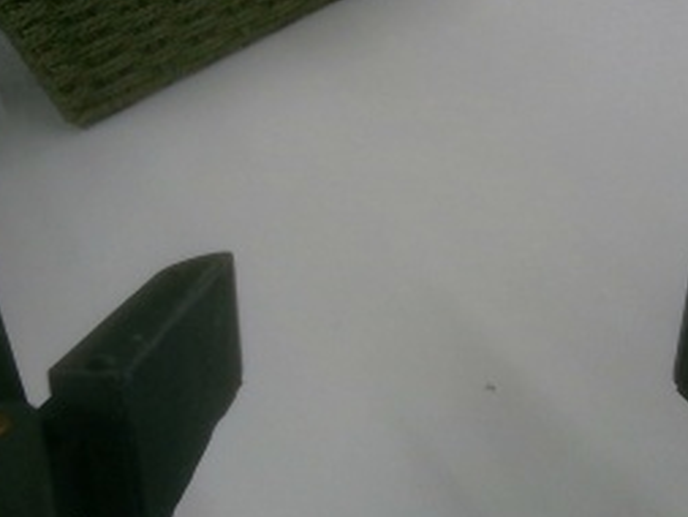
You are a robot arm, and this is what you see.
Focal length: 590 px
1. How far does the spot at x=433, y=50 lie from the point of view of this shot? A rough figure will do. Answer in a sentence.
The z-distance from the camera to the spot at x=433, y=50 is 13 inches.
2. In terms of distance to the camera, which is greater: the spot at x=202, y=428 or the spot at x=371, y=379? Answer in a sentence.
In this photo, of the spot at x=202, y=428 and the spot at x=371, y=379, the more distant one is the spot at x=371, y=379.
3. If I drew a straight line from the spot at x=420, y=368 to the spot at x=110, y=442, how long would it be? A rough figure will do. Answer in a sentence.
A string stretched from the spot at x=420, y=368 to the spot at x=110, y=442 would measure 6 inches.
